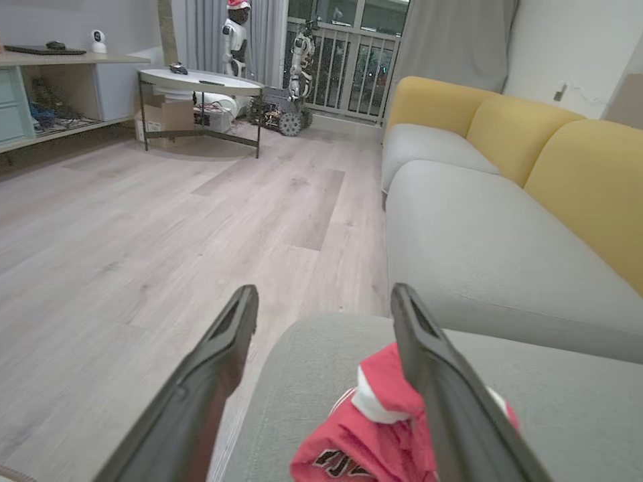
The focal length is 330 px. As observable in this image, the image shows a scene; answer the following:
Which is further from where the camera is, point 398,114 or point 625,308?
point 398,114

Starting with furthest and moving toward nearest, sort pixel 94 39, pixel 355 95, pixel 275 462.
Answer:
pixel 355 95 → pixel 94 39 → pixel 275 462

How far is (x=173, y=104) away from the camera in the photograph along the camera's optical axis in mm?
2259

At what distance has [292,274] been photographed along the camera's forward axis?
1244mm

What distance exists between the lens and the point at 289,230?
60.80 inches

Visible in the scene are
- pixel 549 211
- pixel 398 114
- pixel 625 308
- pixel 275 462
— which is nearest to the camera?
pixel 275 462

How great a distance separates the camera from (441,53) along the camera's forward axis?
316.1cm

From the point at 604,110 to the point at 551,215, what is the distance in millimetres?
898

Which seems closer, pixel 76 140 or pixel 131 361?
pixel 131 361

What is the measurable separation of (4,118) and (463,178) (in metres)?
2.044

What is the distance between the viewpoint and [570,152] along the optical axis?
50.95 inches

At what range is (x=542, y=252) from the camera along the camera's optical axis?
884 millimetres

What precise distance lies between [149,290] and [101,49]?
2.032 metres

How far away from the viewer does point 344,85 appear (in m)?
3.788

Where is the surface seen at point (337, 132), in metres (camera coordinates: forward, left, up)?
(3.660, -0.179, 1.188)

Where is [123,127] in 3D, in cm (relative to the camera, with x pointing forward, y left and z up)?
(256.6, 153.4, 87.9)

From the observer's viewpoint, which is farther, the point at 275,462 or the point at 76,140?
the point at 76,140

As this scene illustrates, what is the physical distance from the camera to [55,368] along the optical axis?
2.539ft

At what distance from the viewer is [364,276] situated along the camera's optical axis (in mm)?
1306

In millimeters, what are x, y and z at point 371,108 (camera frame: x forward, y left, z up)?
(3816, -570, 1508)

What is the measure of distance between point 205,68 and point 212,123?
3.143 feet

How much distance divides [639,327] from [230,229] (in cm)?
134.9

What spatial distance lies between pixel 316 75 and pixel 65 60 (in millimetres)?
2431
